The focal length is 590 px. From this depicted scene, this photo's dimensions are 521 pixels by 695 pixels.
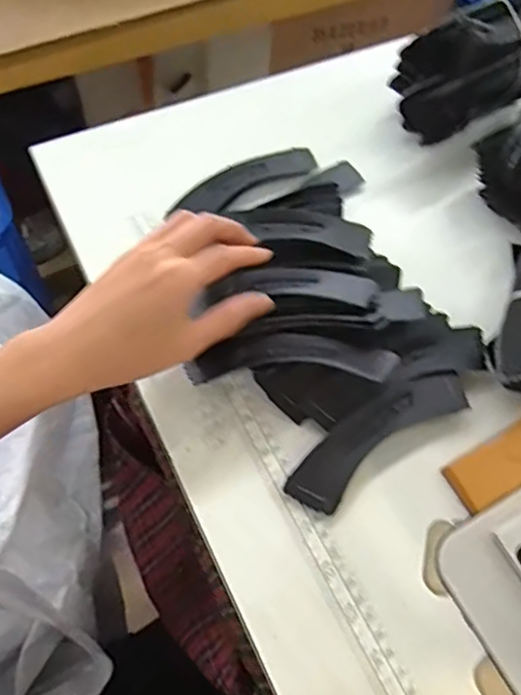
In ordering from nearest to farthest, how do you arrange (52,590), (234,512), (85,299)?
(85,299), (234,512), (52,590)

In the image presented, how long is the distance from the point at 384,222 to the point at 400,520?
0.242 metres

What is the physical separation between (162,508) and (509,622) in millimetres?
256

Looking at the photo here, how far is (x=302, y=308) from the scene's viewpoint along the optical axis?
1.331 feet

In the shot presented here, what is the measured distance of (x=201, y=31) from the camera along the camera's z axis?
0.646 meters

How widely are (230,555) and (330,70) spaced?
466 mm

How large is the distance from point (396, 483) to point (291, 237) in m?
0.182

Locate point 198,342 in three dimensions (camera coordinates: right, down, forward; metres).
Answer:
(-0.036, -0.004, 0.348)

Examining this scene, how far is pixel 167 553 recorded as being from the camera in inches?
18.53

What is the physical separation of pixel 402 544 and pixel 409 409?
0.084 m

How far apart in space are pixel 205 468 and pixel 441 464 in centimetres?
15.4

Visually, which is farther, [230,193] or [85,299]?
[230,193]

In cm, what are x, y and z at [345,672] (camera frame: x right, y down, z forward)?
(4.7, 17.5, 34.7)

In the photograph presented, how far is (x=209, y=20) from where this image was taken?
2.090 ft

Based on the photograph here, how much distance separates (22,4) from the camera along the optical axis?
1.889 feet

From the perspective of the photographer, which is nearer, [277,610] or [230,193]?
[277,610]

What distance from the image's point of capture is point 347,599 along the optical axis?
14.26 inches

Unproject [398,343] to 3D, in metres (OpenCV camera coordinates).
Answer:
(0.096, -0.004, 0.415)

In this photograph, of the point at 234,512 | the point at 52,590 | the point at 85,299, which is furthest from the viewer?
the point at 52,590

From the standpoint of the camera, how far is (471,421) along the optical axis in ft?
1.353

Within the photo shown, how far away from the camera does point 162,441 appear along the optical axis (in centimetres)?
40.1

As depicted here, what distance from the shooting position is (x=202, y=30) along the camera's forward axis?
0.644m
